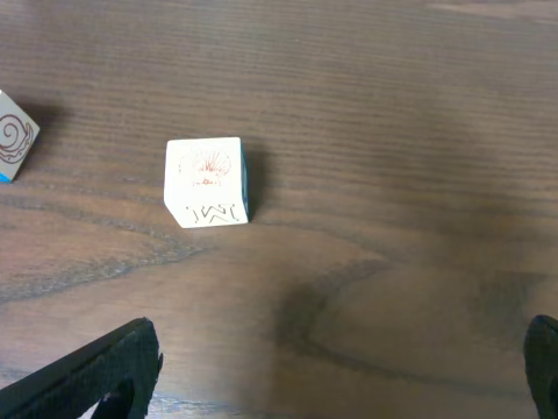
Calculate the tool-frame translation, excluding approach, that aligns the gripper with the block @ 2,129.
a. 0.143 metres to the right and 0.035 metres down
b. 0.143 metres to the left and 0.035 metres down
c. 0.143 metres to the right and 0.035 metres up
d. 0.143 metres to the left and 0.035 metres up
d
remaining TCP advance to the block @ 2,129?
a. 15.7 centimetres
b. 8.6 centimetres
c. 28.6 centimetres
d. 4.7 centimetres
b
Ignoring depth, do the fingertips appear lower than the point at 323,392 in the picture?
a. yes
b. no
b
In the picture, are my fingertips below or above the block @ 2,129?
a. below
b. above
a
